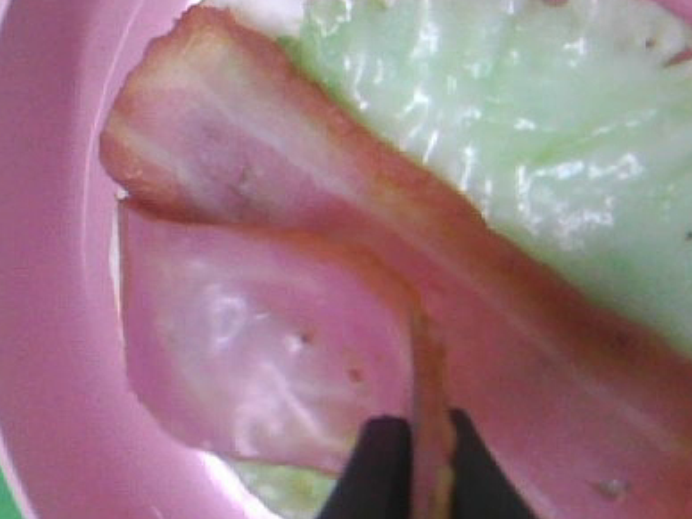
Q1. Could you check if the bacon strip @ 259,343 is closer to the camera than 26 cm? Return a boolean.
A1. true

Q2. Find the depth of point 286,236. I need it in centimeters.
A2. 15 cm

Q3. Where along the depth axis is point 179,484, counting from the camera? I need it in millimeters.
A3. 204 mm

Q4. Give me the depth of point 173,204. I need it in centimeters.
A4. 18 cm

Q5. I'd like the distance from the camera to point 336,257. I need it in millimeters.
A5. 147 mm

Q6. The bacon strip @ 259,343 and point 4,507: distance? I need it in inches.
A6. 5 in

